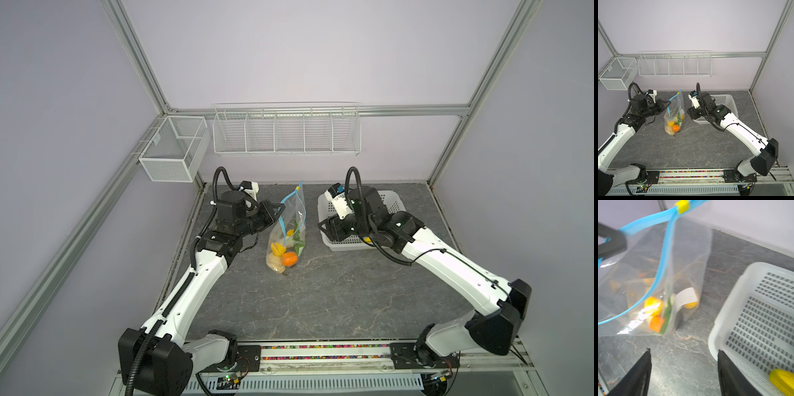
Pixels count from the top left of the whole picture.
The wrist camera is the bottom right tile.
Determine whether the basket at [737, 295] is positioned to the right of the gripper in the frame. Yes
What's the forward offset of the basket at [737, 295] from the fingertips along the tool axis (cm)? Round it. 18
